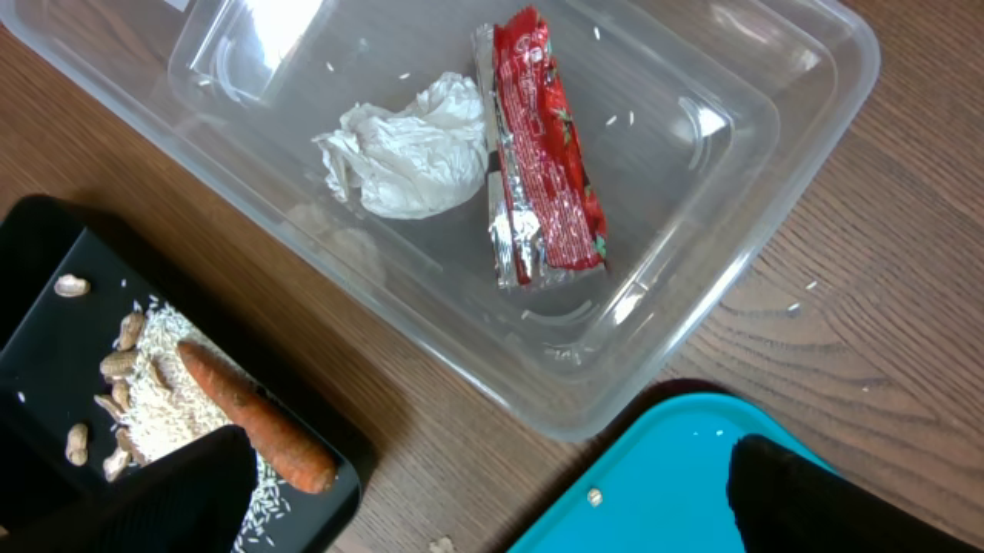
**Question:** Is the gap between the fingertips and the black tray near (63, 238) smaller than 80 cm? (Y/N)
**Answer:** Y

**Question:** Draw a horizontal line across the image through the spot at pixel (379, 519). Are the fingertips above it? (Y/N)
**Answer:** Y

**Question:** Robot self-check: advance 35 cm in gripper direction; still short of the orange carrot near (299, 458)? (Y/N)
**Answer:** N

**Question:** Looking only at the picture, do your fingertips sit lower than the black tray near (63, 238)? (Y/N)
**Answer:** Y

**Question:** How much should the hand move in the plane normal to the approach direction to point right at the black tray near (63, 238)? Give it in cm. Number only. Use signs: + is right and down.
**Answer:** [-28.1, +4.7]

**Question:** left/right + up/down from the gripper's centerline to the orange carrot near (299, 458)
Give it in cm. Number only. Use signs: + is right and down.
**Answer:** [-11.2, +14.9]

